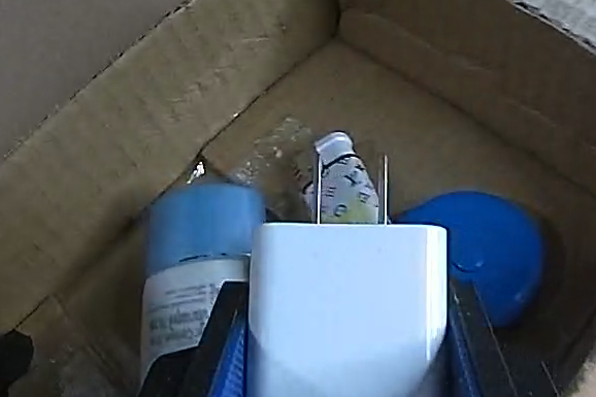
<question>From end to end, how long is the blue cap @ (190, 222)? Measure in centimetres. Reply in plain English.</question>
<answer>From one end to the other, the blue cap @ (190, 222) is roughly 4.1 cm.</answer>
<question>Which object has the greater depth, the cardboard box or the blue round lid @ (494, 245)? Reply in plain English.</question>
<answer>Of the pair the cardboard box and the blue round lid @ (494, 245), the one farther out is the cardboard box.</answer>
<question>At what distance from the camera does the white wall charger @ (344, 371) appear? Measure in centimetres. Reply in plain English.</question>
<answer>From the viewpoint of this photo, the white wall charger @ (344, 371) is 10.1 cm away.</answer>
